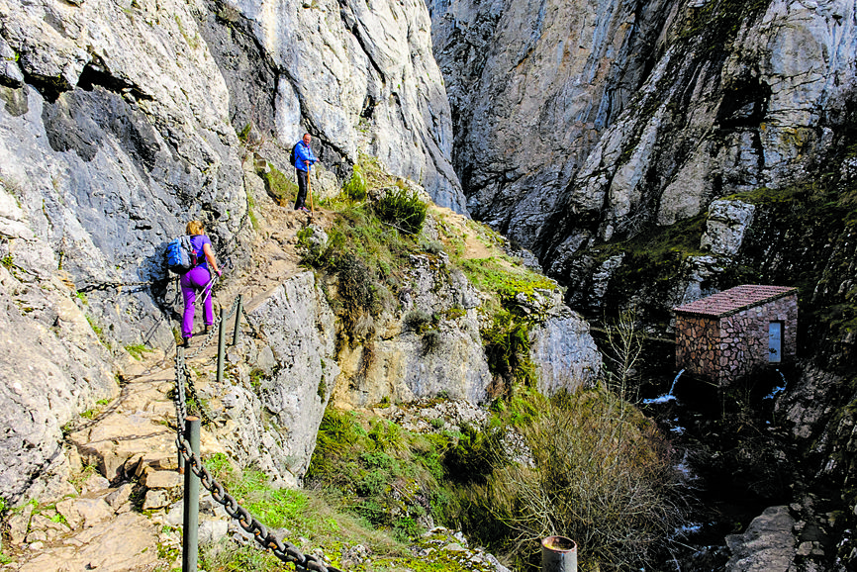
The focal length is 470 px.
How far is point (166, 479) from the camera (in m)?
3.723
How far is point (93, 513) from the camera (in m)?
3.455
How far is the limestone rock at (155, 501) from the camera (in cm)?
357.2
